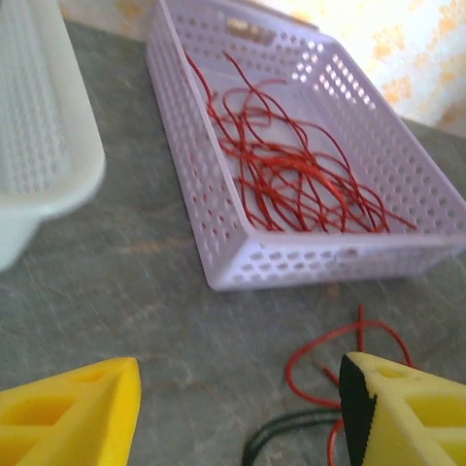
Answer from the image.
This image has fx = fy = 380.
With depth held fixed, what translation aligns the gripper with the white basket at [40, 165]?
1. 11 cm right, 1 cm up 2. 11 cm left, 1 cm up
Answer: 2
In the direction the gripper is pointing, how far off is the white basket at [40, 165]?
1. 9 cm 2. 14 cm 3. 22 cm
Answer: 2
